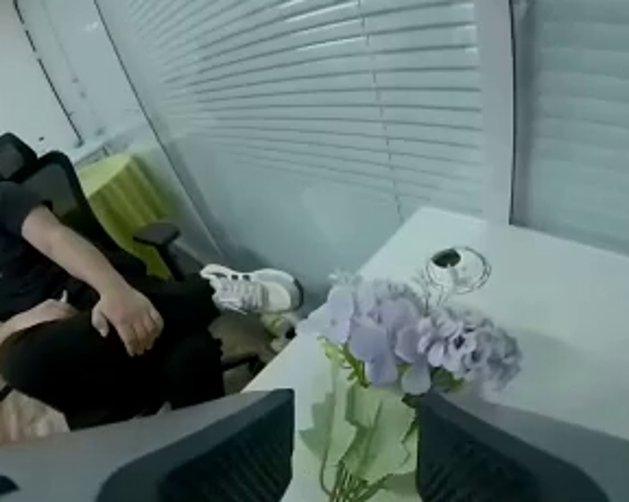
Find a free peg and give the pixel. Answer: Can't see any free peg.
Estimate the true distance between the spot at pixel 219,134 and the spot at pixel 409,177. Answer: 50.8 centimetres.
How far away does the purple flowers at 413,332 sit from the point where this was shot? Answer: 15.5 centimetres.
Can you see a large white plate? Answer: No.
